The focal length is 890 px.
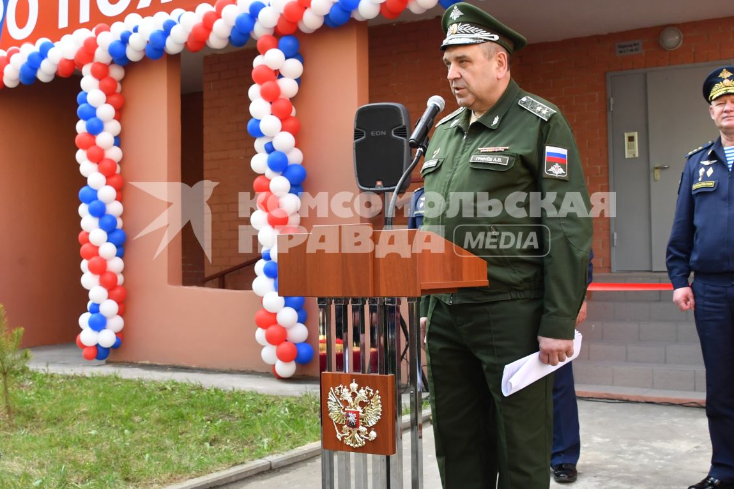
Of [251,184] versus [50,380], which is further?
[251,184]

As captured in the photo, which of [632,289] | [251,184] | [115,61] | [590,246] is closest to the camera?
[590,246]

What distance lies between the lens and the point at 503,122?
3.04 metres

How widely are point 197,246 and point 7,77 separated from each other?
3884mm

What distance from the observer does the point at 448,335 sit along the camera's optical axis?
3.08 m

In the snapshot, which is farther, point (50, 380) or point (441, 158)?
point (50, 380)

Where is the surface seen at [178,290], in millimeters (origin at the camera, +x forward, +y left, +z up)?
(9342, 1967, -475)

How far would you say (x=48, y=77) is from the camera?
33.2ft

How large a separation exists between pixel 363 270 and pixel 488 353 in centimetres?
80

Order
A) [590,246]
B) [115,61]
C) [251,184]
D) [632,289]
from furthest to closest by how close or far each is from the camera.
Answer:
1. [251,184]
2. [115,61]
3. [632,289]
4. [590,246]

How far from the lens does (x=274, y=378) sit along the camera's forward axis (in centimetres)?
837

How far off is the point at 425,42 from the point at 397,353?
7970 mm

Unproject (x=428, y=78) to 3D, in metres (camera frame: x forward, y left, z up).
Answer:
(9.90, -0.68, 1.85)

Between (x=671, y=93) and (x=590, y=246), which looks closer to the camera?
(x=590, y=246)

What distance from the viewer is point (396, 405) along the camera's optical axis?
94.4 inches

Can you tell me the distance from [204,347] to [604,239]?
4.56 metres

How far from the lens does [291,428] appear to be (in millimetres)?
5994

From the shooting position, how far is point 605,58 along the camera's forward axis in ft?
32.8

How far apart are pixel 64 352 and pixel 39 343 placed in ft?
2.68

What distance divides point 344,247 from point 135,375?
6.90m

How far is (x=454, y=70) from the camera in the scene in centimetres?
296

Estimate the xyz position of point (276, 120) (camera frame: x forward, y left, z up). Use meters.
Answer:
(8.13, 0.82, 1.13)

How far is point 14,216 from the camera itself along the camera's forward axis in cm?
1129
